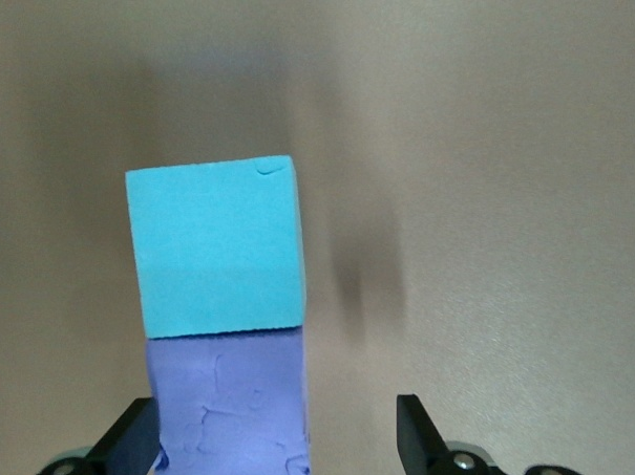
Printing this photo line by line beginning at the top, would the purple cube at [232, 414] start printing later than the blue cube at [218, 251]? yes
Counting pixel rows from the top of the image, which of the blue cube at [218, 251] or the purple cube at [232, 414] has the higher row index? the purple cube
